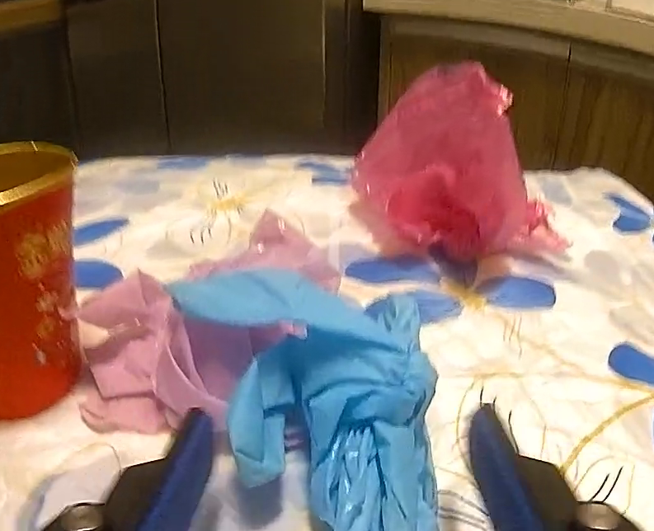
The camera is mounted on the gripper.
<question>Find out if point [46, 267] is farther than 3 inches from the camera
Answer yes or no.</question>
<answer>yes</answer>
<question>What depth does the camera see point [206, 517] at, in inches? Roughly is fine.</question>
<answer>5 inches</answer>
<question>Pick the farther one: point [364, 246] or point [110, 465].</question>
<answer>point [364, 246]</answer>
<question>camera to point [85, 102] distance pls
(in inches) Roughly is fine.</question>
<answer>42 inches</answer>
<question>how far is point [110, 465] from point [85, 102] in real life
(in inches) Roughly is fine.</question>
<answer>45 inches</answer>
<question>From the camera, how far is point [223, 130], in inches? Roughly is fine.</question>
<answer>35 inches</answer>
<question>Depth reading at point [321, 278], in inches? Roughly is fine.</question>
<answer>7 inches</answer>
